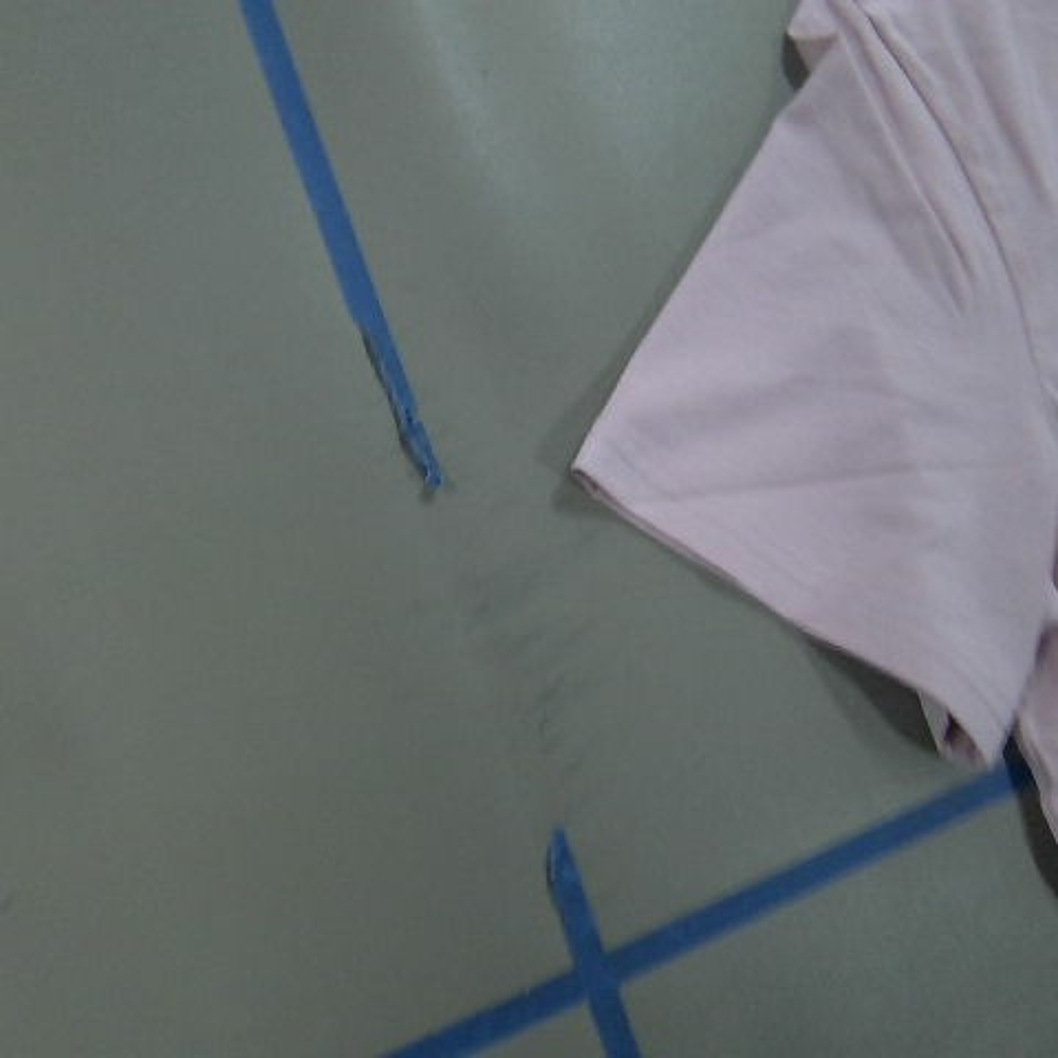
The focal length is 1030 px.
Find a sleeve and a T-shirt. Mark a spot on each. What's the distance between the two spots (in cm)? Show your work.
Sleeve: pixel (823, 424), depth ≈ 33.7 cm
T-shirt: pixel (887, 408), depth ≈ 34.3 cm
Gap across the image ≈ 2.4 cm
Depth gap = 34.3 - 33.7 = 0.6 cm
Straight-line distance = √(gap across the image² + depth gap²) = √(2.4² + 0.6²) = 2.5 cm
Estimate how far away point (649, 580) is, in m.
0.318
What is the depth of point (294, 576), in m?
0.297
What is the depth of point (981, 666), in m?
0.331
